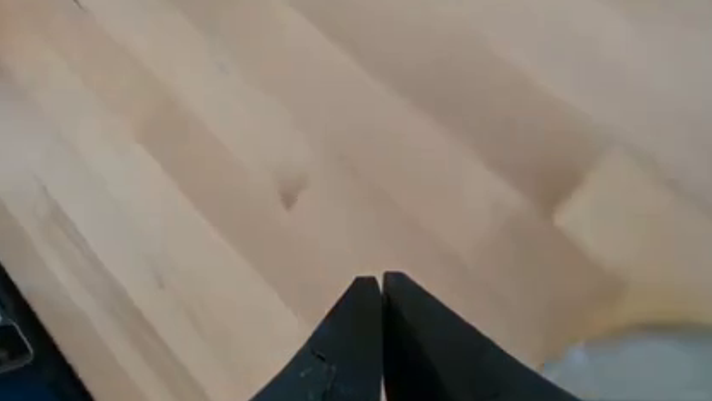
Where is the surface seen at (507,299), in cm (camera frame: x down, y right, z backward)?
(4.9, 7.5, -28.3)

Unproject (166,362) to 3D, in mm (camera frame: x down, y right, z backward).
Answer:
(113, -132, -381)

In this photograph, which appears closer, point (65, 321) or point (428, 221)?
point (428, 221)

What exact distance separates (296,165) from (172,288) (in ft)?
0.429

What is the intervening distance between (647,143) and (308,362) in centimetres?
23.5

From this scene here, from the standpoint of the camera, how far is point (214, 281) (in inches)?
14.22

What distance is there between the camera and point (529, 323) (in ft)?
0.914

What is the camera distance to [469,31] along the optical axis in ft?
0.943

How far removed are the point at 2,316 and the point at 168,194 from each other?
21.1cm

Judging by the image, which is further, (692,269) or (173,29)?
(173,29)

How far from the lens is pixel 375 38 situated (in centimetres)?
30.9

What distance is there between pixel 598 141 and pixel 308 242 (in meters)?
0.163

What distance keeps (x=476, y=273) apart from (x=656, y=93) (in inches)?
4.56

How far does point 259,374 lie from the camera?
1.142 feet

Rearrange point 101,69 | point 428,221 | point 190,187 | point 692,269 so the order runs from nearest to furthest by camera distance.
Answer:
point 692,269 < point 428,221 < point 190,187 < point 101,69

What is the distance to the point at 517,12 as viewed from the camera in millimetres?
278

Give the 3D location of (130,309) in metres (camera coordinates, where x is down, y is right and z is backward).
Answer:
(0.079, -0.164, -0.396)

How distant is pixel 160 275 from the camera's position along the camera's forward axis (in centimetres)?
38.2

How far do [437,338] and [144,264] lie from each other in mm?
354

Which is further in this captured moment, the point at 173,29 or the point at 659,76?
the point at 173,29

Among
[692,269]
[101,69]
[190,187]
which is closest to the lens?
[692,269]

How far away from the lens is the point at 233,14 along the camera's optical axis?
0.350 metres

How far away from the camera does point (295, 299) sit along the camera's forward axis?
1.100ft
